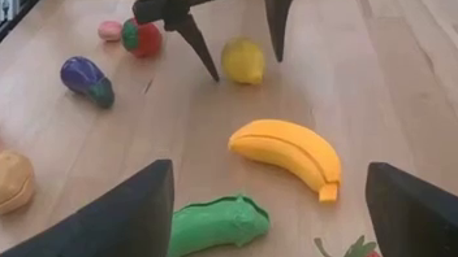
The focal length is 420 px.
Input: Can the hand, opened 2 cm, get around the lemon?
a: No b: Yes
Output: a
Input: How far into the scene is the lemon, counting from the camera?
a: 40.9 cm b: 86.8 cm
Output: a
